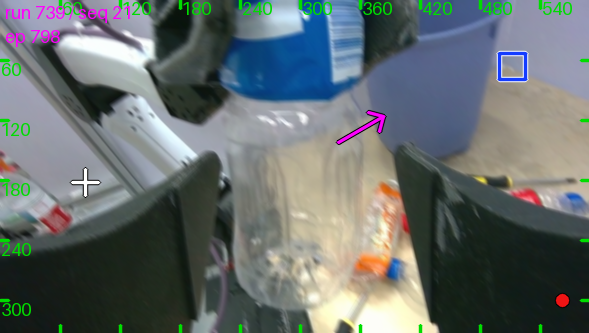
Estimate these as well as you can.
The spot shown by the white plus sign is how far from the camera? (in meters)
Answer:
The depth is 0.742 meters.
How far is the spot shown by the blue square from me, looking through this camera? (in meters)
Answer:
Approximately 0.715 meters.
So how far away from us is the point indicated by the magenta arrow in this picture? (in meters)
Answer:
The depth is 0.577 meters.
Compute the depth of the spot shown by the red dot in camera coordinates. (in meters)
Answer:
That's 0.056 meters.
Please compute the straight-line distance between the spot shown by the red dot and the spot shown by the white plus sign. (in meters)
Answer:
Somewhere around 0.900 meters.
